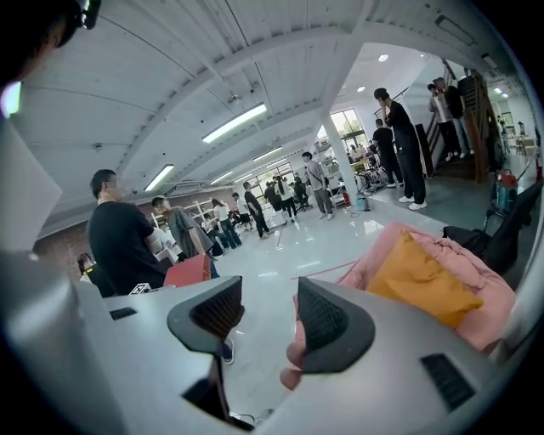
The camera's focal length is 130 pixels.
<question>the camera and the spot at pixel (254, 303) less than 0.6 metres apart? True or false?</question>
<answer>False</answer>
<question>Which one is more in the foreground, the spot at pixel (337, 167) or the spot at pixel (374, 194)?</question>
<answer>spot at pixel (374, 194)</answer>
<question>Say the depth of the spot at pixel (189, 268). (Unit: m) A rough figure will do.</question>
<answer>0.4</answer>
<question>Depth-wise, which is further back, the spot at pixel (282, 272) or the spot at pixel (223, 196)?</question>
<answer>spot at pixel (223, 196)</answer>
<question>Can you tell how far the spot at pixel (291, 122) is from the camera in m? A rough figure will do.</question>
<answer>3.2</answer>
